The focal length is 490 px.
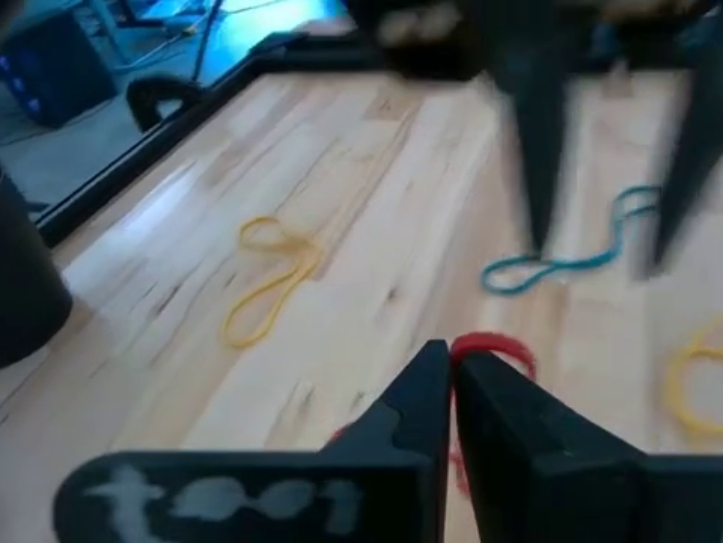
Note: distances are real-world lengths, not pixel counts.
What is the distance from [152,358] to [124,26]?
3899mm

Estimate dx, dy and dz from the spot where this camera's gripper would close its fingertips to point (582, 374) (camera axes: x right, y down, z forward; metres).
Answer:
(0.089, 0.031, 0.125)

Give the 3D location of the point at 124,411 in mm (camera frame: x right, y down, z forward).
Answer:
(-131, 78, 283)

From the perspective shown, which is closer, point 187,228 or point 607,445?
point 607,445

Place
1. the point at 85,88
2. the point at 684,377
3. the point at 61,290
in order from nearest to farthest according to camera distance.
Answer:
the point at 684,377, the point at 61,290, the point at 85,88

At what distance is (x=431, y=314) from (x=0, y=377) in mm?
271

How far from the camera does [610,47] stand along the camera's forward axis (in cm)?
45.7

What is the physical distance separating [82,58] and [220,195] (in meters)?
2.91

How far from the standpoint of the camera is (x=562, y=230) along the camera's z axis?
0.31 m

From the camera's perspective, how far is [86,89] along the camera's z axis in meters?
2.81

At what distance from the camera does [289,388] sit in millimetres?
268

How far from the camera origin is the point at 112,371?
0.31m

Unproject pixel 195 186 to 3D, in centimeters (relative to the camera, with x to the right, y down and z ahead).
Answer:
(-14.7, -7.6, 45.1)

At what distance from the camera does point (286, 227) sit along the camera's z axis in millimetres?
377

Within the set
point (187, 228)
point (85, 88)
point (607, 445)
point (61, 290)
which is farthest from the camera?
point (85, 88)

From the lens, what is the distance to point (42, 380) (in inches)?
12.39

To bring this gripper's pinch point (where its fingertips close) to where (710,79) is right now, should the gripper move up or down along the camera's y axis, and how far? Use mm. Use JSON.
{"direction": "up", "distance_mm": 63}

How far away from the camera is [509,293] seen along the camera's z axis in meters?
0.28

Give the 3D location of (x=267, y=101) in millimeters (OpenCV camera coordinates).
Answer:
(-104, -189, 558)

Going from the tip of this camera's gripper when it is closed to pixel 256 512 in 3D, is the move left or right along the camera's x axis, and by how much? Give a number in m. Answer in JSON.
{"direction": "left", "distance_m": 0.029}

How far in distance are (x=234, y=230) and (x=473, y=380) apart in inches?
13.10

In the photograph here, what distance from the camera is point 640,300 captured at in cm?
25.5

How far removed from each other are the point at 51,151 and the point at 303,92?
2.41 m

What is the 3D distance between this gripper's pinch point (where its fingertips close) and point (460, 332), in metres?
0.17

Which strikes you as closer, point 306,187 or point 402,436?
point 402,436

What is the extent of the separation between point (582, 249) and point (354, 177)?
195mm

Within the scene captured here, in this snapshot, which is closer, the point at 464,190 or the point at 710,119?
the point at 710,119
